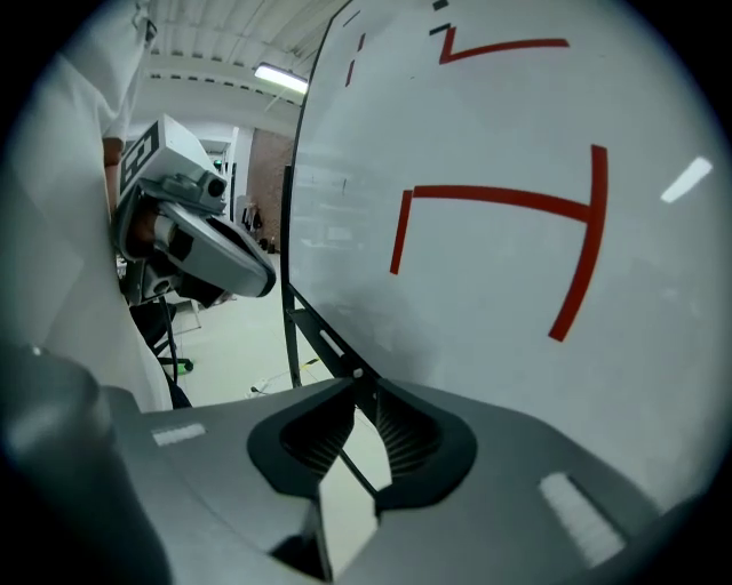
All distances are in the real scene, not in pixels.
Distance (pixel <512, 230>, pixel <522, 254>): 1.6 cm
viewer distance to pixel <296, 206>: 35.8 cm
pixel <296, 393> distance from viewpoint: 7.6 cm
